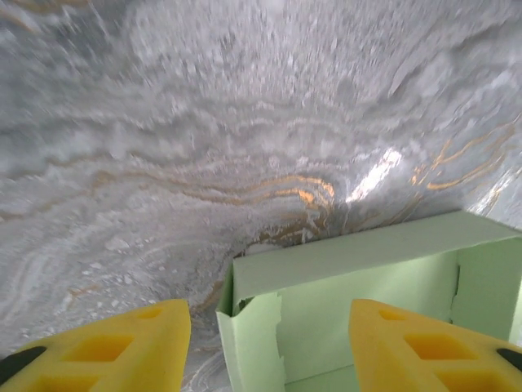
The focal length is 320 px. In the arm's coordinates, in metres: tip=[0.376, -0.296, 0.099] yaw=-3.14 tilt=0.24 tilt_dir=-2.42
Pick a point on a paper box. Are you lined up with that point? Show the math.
Paper box: pixel (450, 267)
Going straight down, the gripper lands at: (240, 219)
Gap right in the image ≈ 0.137 m
Gap up in the image ≈ -0.044 m
Image right, in the arm's axes = (cos(yaw), sin(yaw)) = (cos(-3.14), sin(-3.14)) = (-1.000, -0.002)
Image up, in the arm's axes = (-sin(yaw), cos(yaw)) = (0.002, -1.000)
Move = gap right · image right + gap up · image up = 0.137 · (-1.000, -0.002) + (-0.044) · (0.002, -1.000) = (-0.137, 0.044) m
New position = tip + move = (0.376, -0.296) + (-0.137, 0.044) = (0.239, -0.252) m
Length of the move = √((-0.137)² + 0.044²) = 0.144 m
Lined up (within 0.02 m)? 0.144 ≥ 0.02, so no
